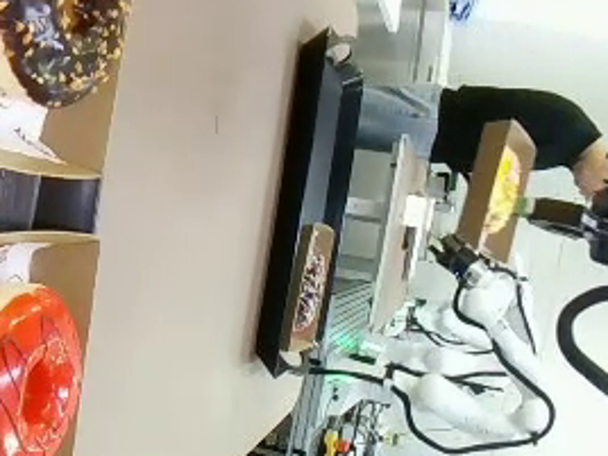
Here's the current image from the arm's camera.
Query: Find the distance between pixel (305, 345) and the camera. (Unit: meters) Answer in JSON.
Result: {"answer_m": 0.963}
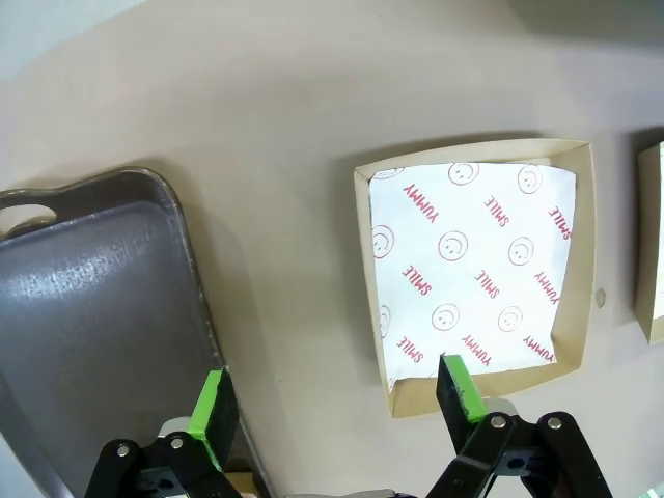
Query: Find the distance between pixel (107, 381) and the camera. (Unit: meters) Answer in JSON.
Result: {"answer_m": 0.232}
